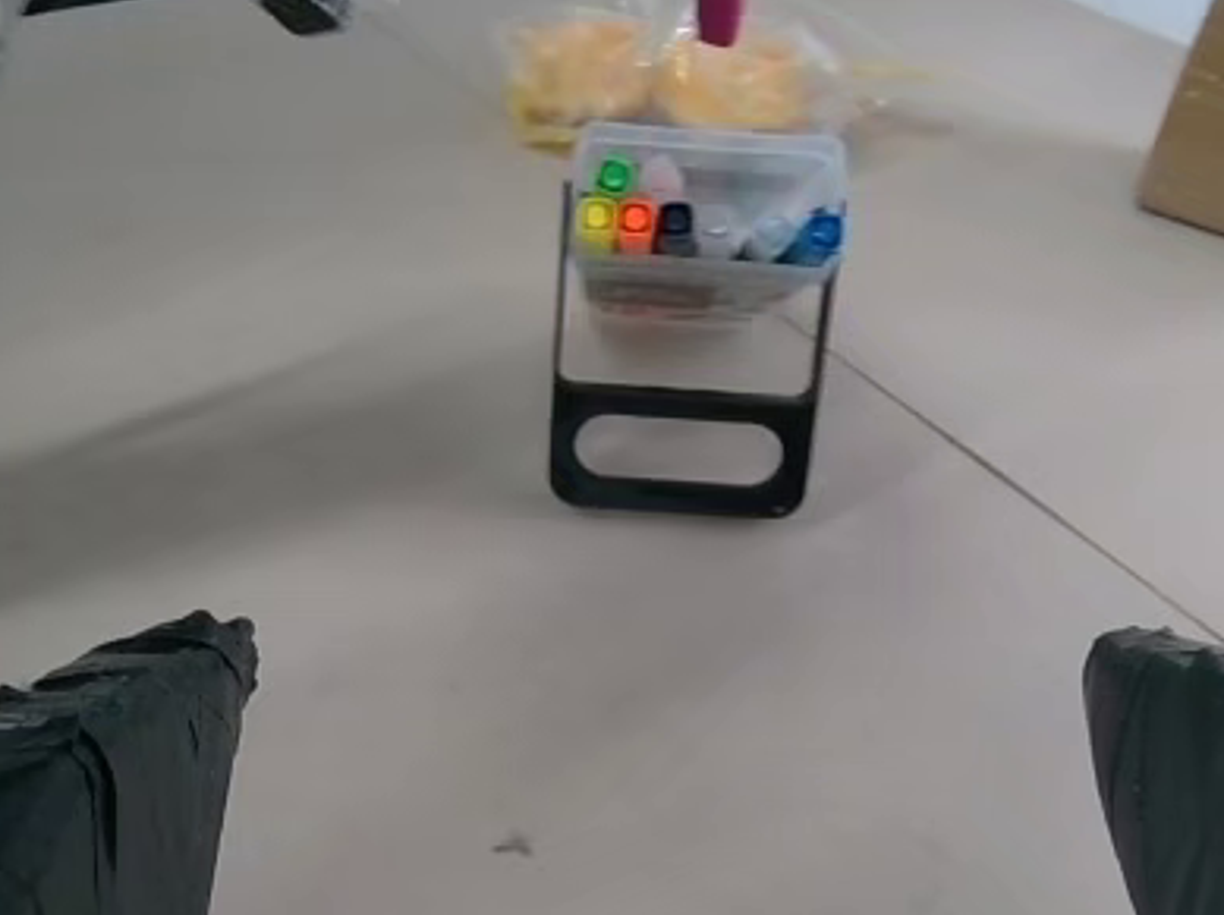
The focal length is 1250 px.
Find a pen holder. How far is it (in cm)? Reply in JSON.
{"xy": [709, 334], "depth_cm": 45.3}
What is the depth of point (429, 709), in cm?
31.8
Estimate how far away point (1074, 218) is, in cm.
54.5
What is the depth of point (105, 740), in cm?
7.4
